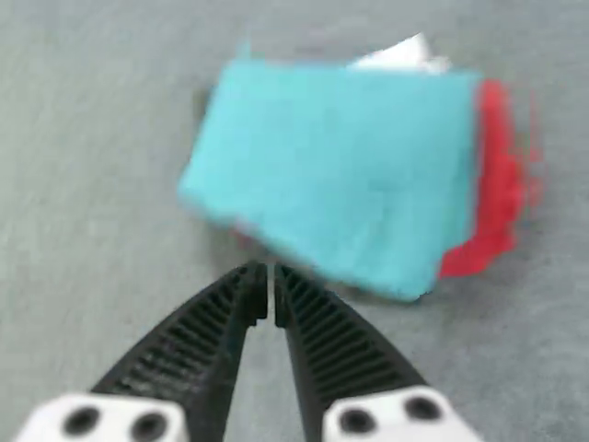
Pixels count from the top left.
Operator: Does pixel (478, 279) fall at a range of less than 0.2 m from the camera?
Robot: Nope.
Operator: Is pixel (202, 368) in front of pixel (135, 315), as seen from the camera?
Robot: Yep.
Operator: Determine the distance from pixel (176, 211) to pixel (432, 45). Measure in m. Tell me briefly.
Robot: Roughly 0.245 m in a straight line.
